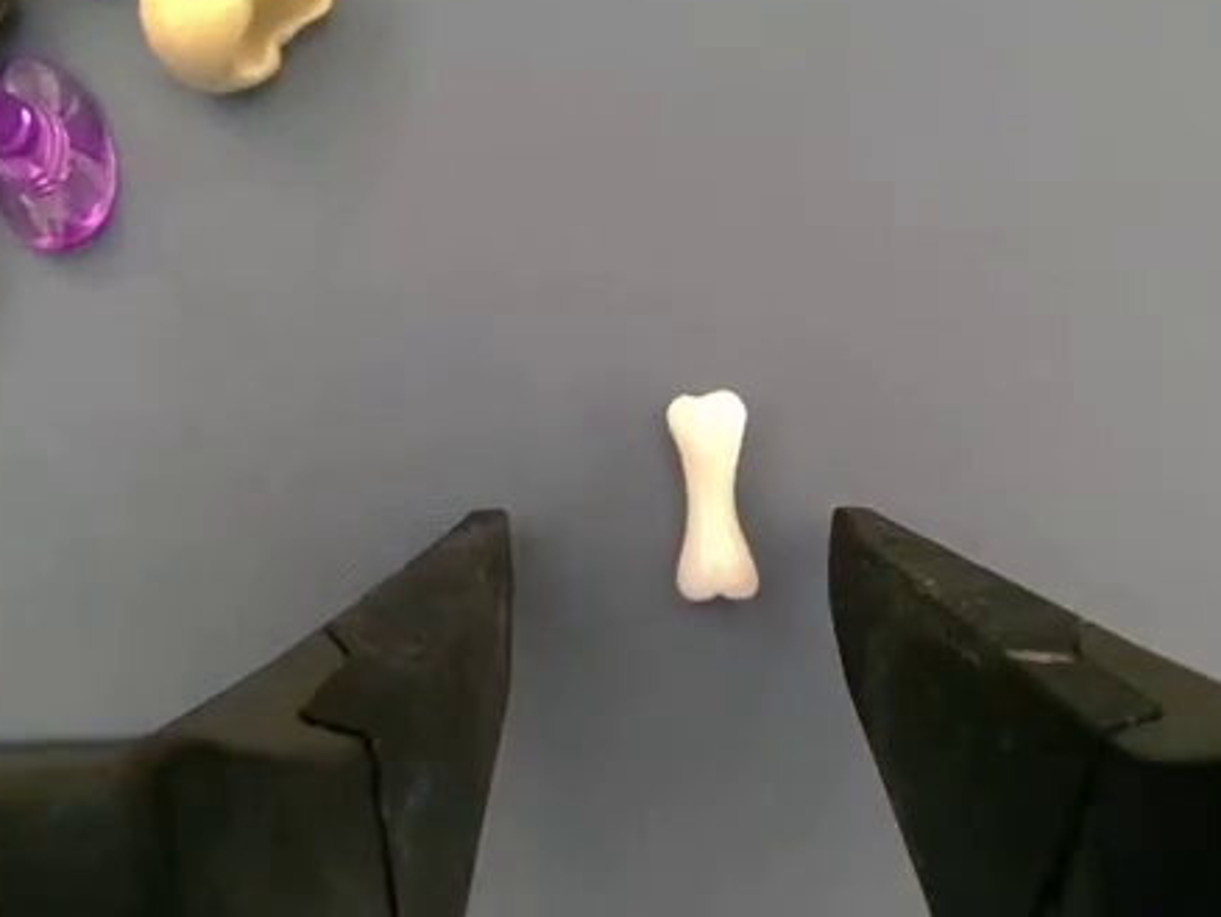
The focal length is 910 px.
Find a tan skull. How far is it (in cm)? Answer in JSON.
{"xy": [241, 1], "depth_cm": 10.0}
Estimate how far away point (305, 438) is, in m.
0.108
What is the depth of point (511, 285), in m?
0.112
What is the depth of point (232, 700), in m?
0.064
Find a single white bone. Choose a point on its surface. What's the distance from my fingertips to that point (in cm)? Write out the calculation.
Where the fingertips would meet: at (668, 574), depth: about 10.9 cm
Single white bone: at (715, 497), depth: about 11.0 cm
Ahead = object depth - fingertip depth = 11.0 - 10.9 = 0.1 cm
Right of the fingertips: about 0.6 cm
Down from the fingertips: about -0.9 cm
Distance = sqrt(ahead^2 + right^2 + down^2) = sqrt(0.1^2 + 0.6^2 + (-0.9)^2) = 1.1 cm
